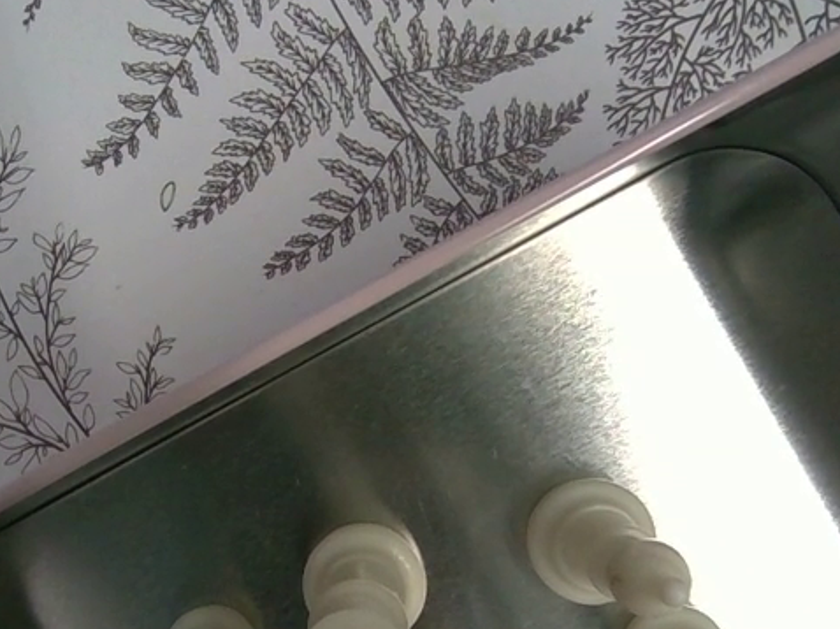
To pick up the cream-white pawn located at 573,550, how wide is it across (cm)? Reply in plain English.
The breadth of the cream-white pawn located at 573,550 is about 1.8 cm.
